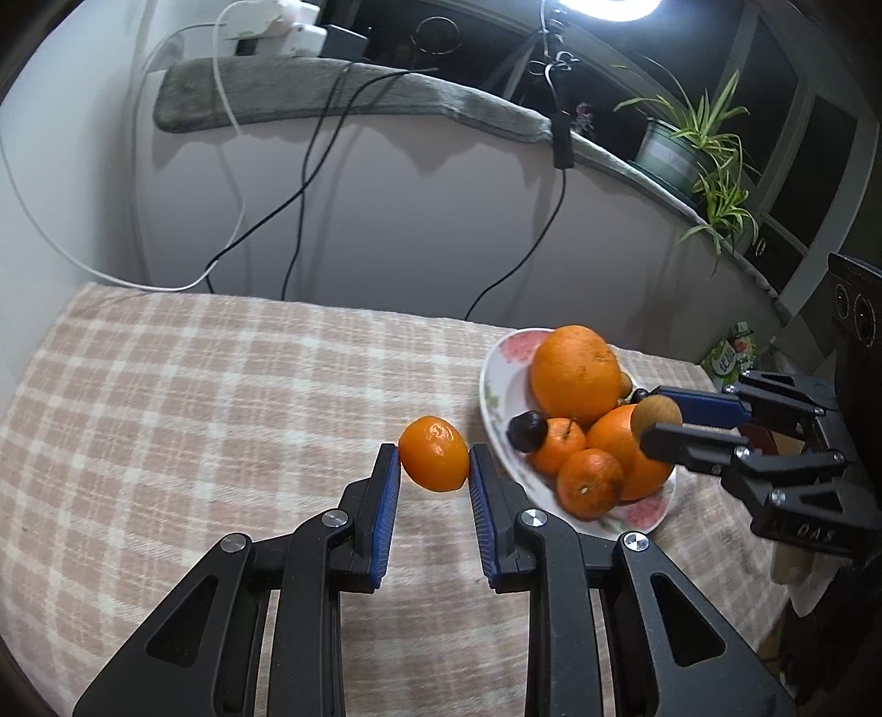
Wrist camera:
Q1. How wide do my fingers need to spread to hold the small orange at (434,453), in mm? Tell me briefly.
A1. The small orange at (434,453) has a width of 24 millimeters.

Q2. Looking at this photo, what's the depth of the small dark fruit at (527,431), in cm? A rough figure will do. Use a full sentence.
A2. Measured from the camera, the small dark fruit at (527,431) is 19 centimeters away.

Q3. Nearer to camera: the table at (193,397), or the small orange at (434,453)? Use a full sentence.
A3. Looking at the table at (193,397) and the small orange at (434,453), the camera sits closer to the small orange.

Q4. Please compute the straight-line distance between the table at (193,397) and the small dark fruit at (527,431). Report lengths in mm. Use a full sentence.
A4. The real-world distance between the table at (193,397) and the small dark fruit at (527,431) is approximately 202 millimeters.

